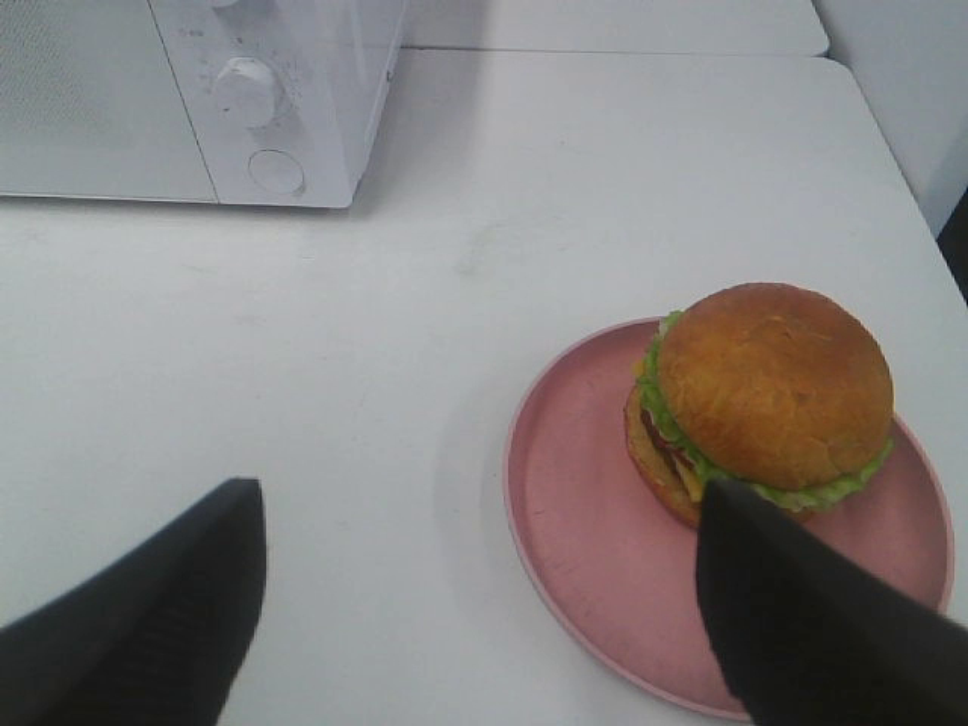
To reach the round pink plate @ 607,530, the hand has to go right.
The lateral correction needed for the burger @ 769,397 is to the right.
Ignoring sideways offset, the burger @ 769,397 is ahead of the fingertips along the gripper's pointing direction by 7 inches.
